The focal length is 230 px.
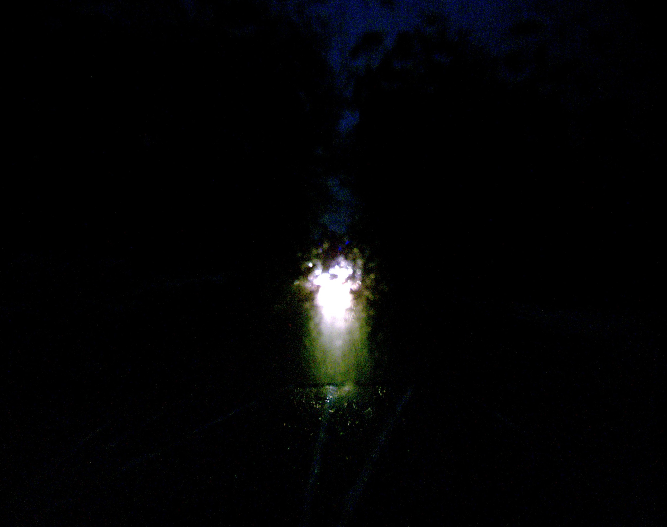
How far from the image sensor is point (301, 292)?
13.9m

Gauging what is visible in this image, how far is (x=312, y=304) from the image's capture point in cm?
1017

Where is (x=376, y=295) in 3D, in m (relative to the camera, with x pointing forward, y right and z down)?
(12.62, 2.25, 1.58)

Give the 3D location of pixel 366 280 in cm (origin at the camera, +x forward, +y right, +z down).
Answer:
(2363, 318, 141)

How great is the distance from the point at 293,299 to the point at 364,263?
61.6m

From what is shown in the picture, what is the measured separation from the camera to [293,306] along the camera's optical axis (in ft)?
32.6

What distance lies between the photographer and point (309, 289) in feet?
52.2

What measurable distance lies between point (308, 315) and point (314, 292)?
7.10 meters

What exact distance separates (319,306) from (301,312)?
138 cm

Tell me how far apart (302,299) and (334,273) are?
762 centimetres

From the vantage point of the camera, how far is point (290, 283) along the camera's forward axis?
1343 centimetres

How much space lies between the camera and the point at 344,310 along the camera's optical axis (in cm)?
881

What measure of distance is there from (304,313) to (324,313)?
821 millimetres

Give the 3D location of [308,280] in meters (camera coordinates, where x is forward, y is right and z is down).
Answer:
(25.51, -2.84, 1.51)

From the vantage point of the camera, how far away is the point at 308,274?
27301 mm

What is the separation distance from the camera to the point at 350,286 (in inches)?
692

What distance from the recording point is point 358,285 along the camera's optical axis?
61.0 ft
